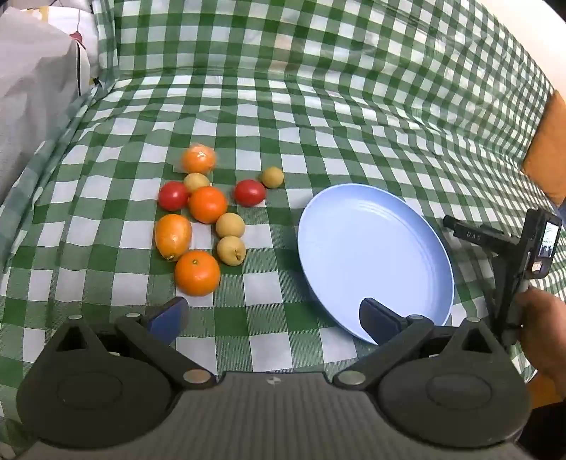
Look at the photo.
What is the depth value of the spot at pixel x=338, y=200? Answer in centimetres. 30.4
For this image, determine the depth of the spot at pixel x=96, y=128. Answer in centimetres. 35.1
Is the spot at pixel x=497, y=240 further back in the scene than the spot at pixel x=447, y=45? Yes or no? no
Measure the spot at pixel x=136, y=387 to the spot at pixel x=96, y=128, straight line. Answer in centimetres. 46.7
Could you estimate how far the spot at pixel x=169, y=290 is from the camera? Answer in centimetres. 23.7
